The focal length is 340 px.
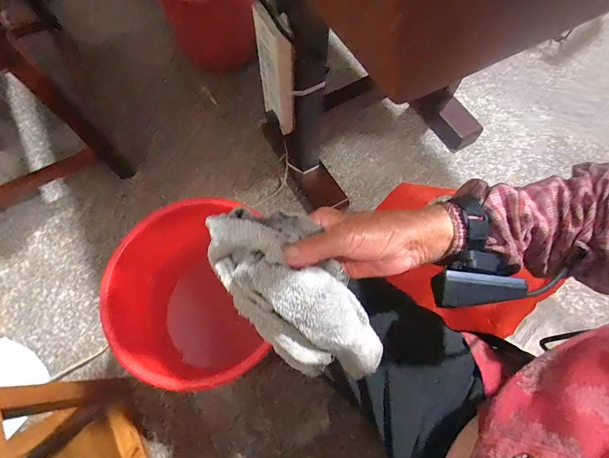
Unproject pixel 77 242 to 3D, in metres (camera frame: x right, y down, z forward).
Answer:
(-0.565, 0.035, 0.835)

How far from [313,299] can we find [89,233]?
818 millimetres

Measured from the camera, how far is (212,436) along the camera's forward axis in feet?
2.25

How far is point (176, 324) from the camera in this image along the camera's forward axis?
2.081ft

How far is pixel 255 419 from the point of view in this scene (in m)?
0.70

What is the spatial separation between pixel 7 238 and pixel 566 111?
5.321 ft

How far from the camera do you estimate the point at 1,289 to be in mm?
789

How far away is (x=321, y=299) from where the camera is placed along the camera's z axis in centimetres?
24.0

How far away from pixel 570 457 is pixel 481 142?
947 mm

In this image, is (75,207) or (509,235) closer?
(509,235)

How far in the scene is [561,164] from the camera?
970mm

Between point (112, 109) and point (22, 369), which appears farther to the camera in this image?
point (112, 109)

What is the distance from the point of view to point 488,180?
95.9 centimetres

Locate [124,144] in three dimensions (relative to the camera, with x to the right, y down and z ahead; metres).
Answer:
(-0.488, -0.228, 0.910)

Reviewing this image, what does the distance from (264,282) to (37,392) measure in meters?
0.45

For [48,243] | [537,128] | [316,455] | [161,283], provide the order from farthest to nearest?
1. [537,128]
2. [48,243]
3. [316,455]
4. [161,283]

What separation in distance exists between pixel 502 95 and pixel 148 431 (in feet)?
4.09

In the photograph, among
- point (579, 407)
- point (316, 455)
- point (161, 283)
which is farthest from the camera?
point (316, 455)

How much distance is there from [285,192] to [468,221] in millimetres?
626

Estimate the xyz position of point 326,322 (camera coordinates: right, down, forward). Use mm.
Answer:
(16, 69, 247)

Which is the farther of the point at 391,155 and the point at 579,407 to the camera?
the point at 391,155

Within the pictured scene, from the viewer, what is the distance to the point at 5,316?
766mm

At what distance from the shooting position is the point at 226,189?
935 mm
